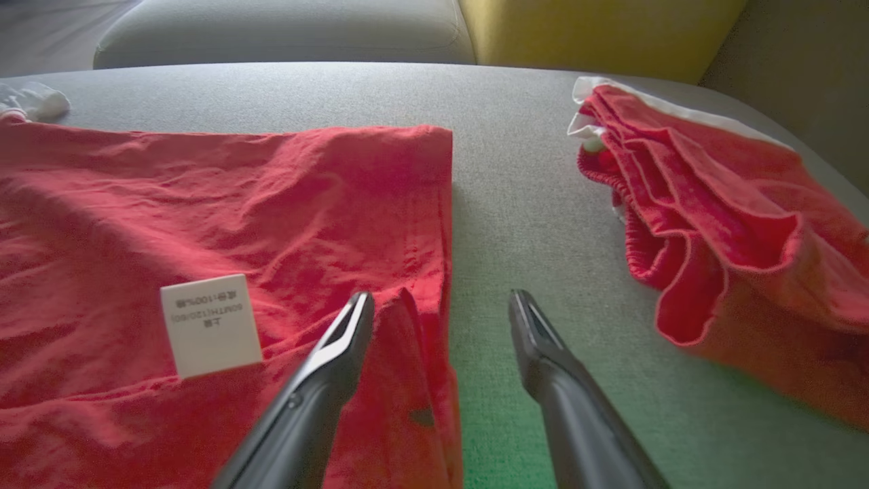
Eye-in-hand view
* **the white label near [206, 304] width (real):** 3 cm.
* **the red fabric near [140, 211] depth:** 17 cm.
* **range to the white label near [206, 304]:** 11 cm.
